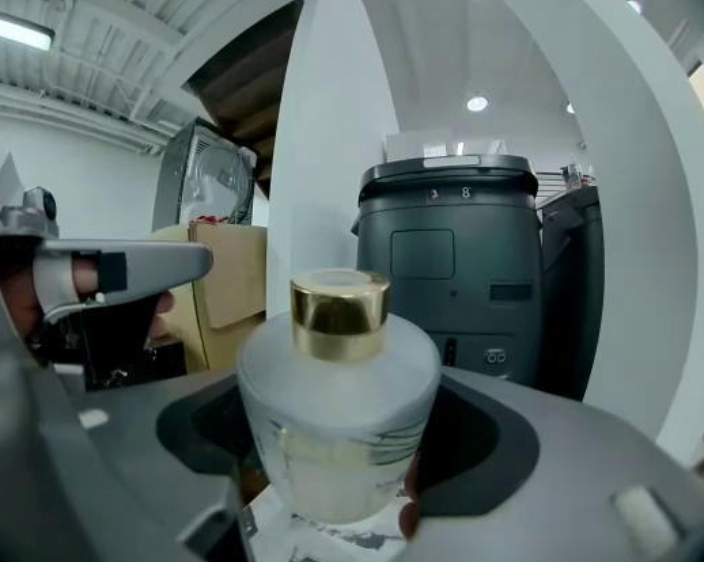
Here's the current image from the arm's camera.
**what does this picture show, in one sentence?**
A wide-angle close-up of a gold-capped frosted bottle at a grey gripper, with dark bins and white walls behind.

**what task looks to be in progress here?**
gripping a frosted bottle

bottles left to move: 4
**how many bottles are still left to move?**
There are 4 bottles left to move.

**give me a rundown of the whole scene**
A frosted bottle with a shiny gold cap sits right in front of the camera, between the parts of a grey gripper. Behind it are large dark bins, white pillar-like walls and some cardboard. The ceiling is white with lights on, and part of a hand shows on the left.

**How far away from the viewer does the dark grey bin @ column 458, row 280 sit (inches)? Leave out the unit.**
18.4

